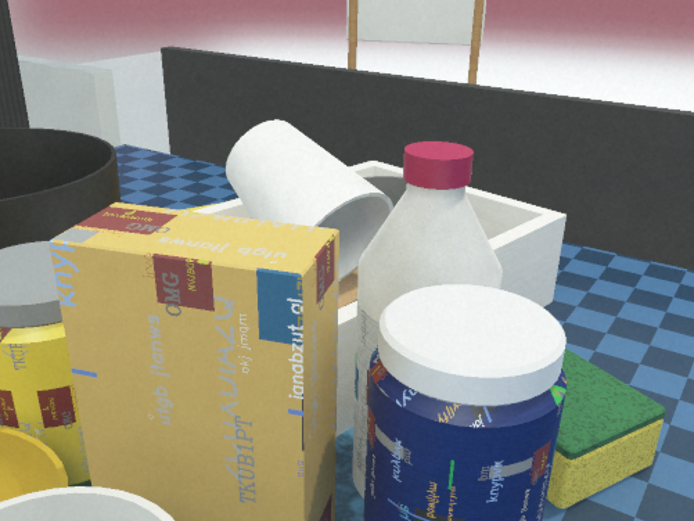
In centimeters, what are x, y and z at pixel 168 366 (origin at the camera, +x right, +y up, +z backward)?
(-6.4, -3.8, -25.4)

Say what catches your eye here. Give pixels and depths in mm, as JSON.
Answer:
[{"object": "jar", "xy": [459, 452], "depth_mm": 244}, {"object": "box", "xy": [212, 391], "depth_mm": 253}, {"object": "cup", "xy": [305, 187], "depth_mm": 438}]

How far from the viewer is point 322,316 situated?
0.831 ft

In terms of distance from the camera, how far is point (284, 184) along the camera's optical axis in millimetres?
445

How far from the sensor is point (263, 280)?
0.752 feet

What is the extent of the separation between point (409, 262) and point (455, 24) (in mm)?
2052

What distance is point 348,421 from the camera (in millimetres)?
423

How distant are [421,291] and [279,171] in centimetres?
19.2

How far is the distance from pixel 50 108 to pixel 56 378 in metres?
2.47

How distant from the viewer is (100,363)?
263 mm

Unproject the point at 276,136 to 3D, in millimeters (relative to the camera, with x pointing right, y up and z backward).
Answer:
(-46, 80, -470)

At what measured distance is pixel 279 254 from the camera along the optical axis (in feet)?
0.78

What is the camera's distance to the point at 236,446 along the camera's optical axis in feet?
0.85

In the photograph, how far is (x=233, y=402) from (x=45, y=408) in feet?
0.47

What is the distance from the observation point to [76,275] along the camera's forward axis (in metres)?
0.25
